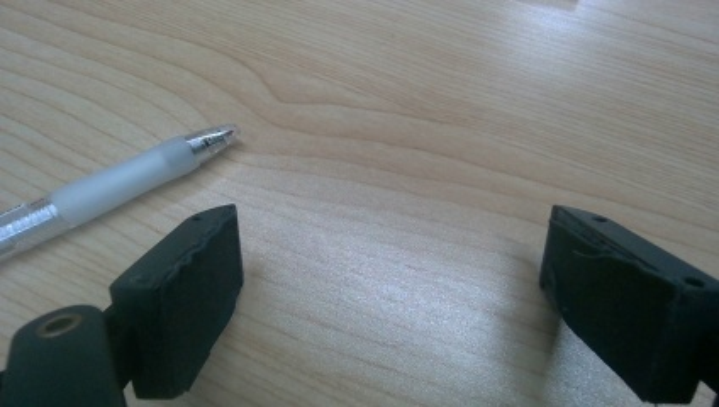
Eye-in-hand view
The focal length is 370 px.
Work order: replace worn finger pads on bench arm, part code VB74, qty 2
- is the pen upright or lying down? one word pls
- Lying
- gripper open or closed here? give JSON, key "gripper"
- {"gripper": "open"}
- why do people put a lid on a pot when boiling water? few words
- To trap heat, boils faster
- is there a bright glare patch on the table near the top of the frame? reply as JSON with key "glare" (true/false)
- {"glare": true}
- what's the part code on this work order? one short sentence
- The part code is VB74.
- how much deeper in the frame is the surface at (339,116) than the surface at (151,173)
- Approx. 0.020 m.
